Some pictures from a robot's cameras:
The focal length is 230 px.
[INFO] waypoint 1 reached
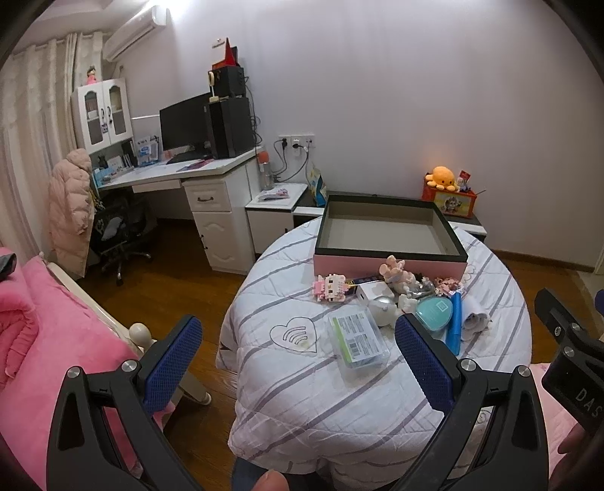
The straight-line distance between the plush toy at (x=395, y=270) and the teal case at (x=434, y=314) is 9 cm.
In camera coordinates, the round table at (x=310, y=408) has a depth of 22 cm.
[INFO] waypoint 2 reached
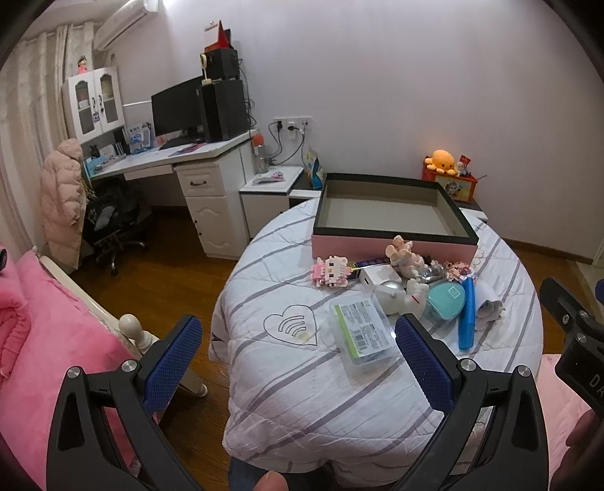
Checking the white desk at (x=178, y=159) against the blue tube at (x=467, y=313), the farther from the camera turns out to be the white desk.
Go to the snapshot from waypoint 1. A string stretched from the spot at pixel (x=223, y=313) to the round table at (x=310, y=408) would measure 113 cm.
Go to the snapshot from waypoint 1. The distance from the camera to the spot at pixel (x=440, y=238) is 46 cm.
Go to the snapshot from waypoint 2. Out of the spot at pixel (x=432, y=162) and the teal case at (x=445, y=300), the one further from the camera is the spot at pixel (x=432, y=162).
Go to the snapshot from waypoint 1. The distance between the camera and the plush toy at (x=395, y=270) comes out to 33 cm.
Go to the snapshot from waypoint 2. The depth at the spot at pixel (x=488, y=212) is 128 cm.
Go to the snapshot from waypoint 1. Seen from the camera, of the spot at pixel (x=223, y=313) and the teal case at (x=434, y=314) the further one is the spot at pixel (x=223, y=313).
